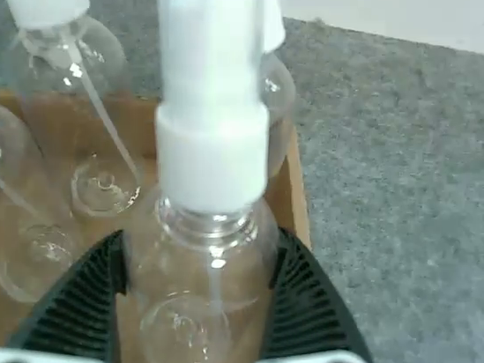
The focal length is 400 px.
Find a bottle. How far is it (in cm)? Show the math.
Position in the image: (67, 63)
Opposite edges: (16, 91), (127, 69)
Apparent size = sqrt((127 - 16)^2 + (91 - 69)^2) = 113 px
Real size: about 4.0 cm
Distance from the camera = focal length * real size / apparent size = 400 * 4.0 / 113 = 14.2 cm
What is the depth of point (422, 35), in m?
0.29
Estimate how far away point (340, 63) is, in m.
0.28
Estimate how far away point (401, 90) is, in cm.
26.3
